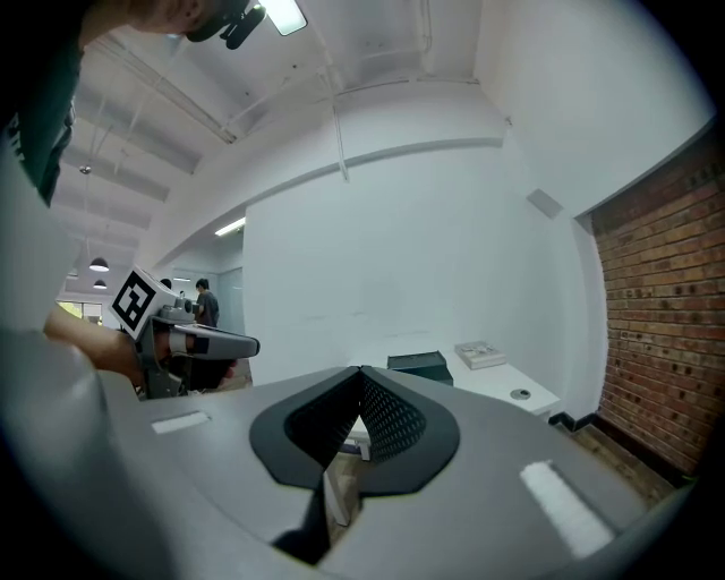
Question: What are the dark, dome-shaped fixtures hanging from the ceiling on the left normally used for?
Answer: Lighting the room

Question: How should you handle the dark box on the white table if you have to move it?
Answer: Grip it gently but firmly by its sides and keep it level, in case there is something inside.

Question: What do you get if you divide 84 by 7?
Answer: Dividing 84 by 7 gives 12.

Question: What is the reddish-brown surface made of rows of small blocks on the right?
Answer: A brick wall

Question: If I drew a straight line from the surface at (287, 197) to the box at (420, 364), how long would it be?
Answer: 1465 mm.

Question: What's the z-distance of the surface at (287, 197) from the camera?
Answer: 1232 mm.

Question: The box at (420, 364) — depth?
Answer: 647 mm.

Question: Could you estimate how far the surface at (263, 283) is from the camera?
Answer: 1218 mm.

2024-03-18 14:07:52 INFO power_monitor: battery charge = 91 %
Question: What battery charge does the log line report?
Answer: 91 %

